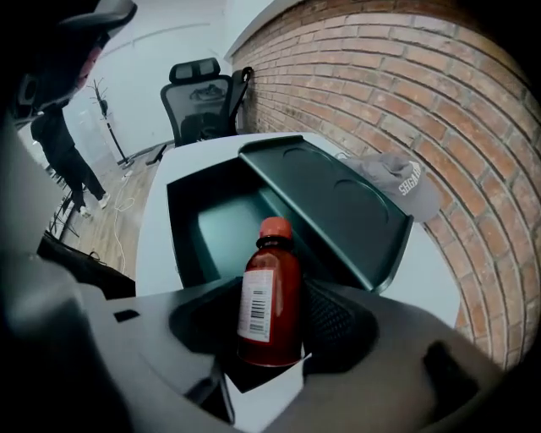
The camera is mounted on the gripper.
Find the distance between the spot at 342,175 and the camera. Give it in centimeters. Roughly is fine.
17cm.

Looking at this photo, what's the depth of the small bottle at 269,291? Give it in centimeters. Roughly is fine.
8cm.

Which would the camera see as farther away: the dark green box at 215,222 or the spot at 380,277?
The dark green box at 215,222.

